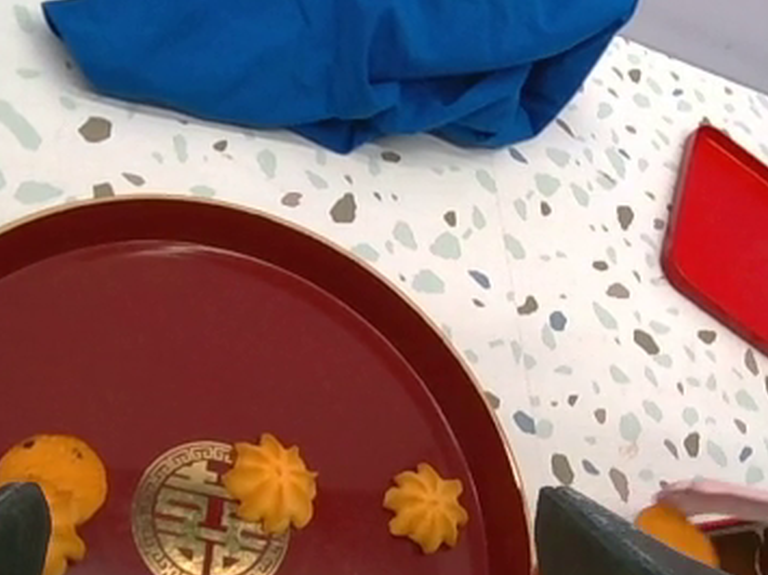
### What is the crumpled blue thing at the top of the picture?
It is a piece of blue cloth.

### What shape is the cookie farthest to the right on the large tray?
It is shaped like a flower or star with ridged points.

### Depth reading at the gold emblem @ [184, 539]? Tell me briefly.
Looks like 35 centimetres.

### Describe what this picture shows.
A round dark red tray holding a few golden-orange cookies sits on a white speckled surface, with a bundled blue cloth behind it, a bright red tray at the right, and dark gripper fingers at the bottom edge.

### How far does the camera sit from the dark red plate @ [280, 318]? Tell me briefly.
I'd estimate 42 centimetres.

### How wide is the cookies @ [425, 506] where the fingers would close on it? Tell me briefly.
4 centimetres, roughly.

